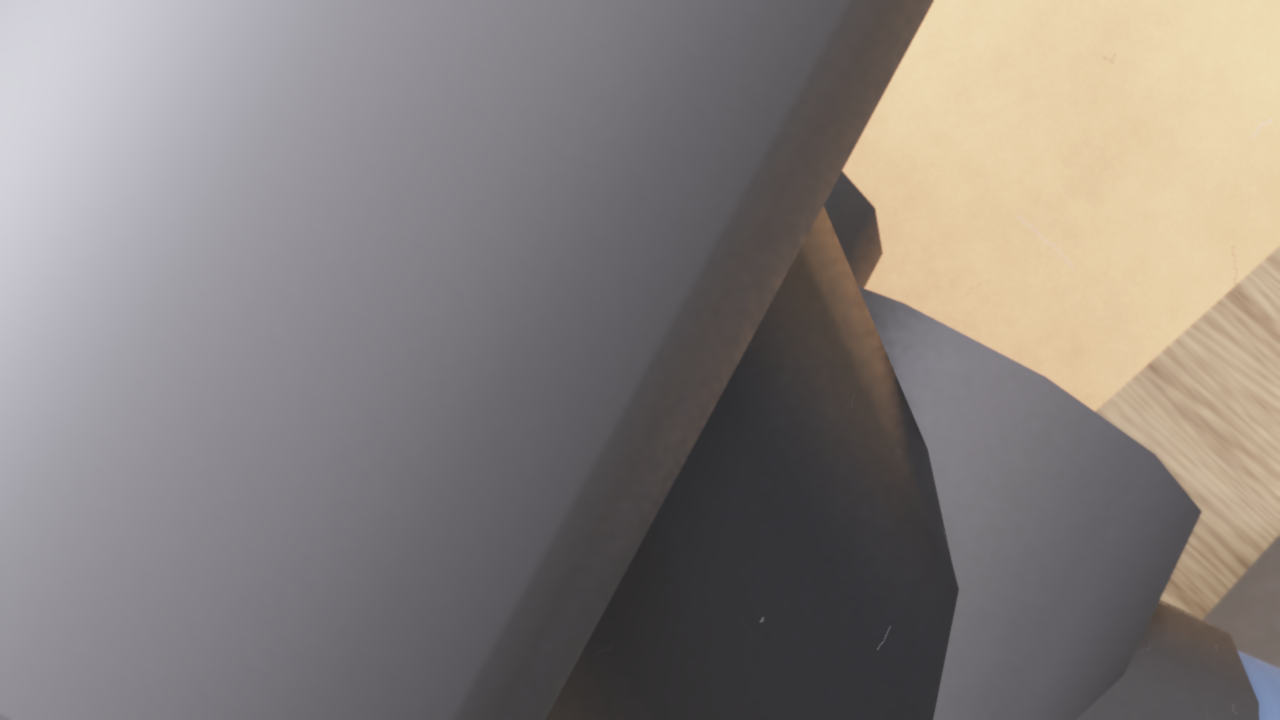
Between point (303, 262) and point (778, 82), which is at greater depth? Point (778, 82).
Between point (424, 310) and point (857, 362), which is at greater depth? Point (857, 362).
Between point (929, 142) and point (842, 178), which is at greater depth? Point (929, 142).
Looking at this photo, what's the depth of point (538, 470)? 0.122 m.
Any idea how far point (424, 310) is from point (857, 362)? 0.090 m.
